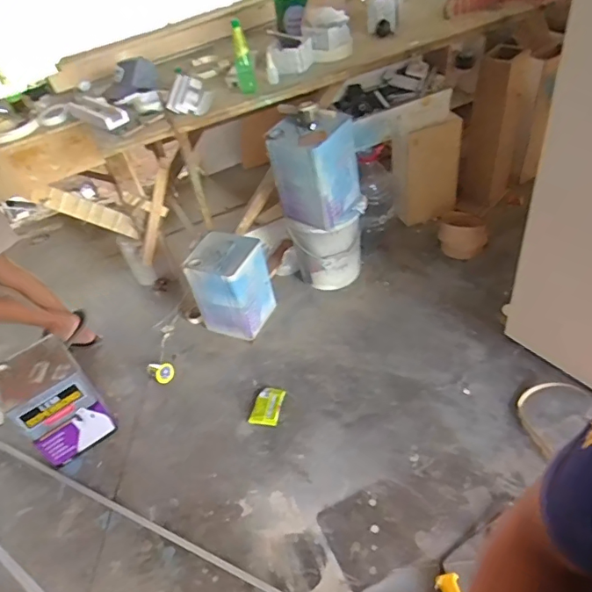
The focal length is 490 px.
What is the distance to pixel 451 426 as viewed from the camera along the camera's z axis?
1558 millimetres

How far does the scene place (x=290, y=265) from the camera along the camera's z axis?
2149mm

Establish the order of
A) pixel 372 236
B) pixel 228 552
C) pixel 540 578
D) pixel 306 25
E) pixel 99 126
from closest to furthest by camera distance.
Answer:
1. pixel 540 578
2. pixel 228 552
3. pixel 99 126
4. pixel 306 25
5. pixel 372 236

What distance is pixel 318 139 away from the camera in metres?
1.592

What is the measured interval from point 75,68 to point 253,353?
127.3cm

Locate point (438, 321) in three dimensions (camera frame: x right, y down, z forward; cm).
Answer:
(54.2, 9.5, 186.5)

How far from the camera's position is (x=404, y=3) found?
192.6 cm

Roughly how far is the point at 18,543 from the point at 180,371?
70.4 centimetres

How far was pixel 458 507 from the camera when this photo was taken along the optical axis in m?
1.365

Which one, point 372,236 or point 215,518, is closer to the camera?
point 215,518

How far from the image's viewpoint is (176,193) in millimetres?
2635

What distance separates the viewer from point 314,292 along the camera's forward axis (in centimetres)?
209.3

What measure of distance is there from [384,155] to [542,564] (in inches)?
99.57

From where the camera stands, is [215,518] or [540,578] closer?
[540,578]

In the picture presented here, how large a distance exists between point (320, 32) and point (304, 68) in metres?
0.157

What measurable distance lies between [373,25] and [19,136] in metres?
1.379

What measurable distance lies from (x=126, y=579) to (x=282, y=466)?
52.3 centimetres

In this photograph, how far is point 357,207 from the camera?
75.21 inches

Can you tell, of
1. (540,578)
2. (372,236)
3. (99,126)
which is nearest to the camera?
(540,578)

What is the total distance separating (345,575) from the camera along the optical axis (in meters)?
1.287

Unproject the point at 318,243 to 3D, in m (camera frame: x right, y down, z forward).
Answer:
(0.087, -0.204, 1.915)

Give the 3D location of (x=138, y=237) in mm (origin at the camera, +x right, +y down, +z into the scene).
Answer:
(-663, -246, 2067)

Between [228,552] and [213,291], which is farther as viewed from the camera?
[213,291]
